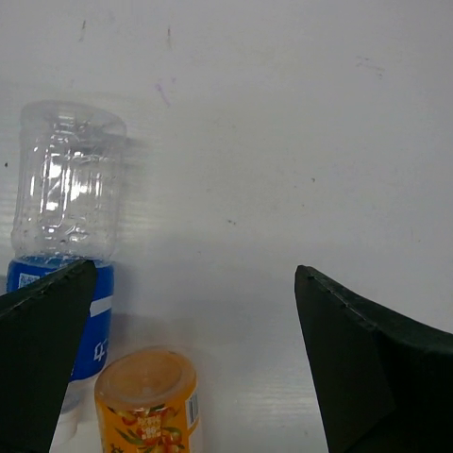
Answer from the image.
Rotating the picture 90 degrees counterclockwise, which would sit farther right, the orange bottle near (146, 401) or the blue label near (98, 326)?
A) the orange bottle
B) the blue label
A)
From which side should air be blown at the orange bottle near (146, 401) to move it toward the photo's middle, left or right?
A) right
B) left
B)
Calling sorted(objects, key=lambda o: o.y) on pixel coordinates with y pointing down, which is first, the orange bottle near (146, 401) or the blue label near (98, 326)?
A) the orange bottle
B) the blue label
B)
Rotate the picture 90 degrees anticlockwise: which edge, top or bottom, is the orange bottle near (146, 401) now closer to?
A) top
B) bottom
B)
